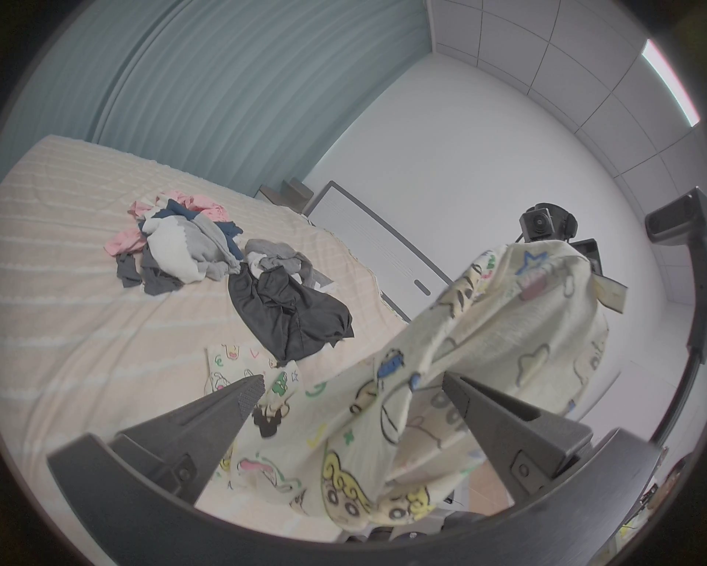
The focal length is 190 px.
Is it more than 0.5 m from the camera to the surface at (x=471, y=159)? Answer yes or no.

yes

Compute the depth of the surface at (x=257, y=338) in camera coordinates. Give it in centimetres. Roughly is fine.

41 cm

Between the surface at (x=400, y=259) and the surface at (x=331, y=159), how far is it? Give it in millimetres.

1206 mm

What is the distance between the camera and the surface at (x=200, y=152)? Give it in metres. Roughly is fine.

0.88 m

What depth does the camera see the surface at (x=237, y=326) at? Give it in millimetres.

389 mm

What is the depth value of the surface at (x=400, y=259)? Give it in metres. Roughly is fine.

1.44 m

